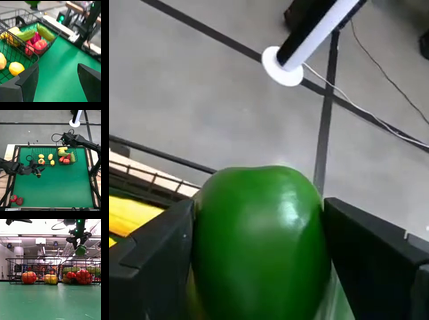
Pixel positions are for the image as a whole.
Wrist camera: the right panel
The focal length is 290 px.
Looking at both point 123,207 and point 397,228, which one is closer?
point 397,228

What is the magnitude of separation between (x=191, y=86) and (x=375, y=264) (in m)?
1.512

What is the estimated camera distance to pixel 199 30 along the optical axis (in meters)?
1.650

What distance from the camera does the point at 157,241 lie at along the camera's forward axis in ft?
0.222

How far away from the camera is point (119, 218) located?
0.272 metres

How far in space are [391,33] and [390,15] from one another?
26.6 centimetres

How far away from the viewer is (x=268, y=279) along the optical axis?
0.085m

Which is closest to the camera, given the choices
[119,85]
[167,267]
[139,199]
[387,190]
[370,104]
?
[167,267]

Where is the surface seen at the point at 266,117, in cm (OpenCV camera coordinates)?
(-1.8, -23.8, 165.0)

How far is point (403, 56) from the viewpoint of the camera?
272.2 centimetres

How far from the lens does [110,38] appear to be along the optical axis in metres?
1.327

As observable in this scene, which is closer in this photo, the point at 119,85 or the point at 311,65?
the point at 119,85

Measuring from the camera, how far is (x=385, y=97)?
2.324 meters

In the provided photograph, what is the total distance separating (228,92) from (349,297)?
1.567m

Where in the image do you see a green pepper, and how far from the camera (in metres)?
(257, 232), 0.090 metres

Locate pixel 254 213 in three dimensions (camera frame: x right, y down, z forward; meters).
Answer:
(-0.005, 0.017, 0.093)

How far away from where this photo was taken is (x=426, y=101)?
2601 mm

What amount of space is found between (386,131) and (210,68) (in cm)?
132.4
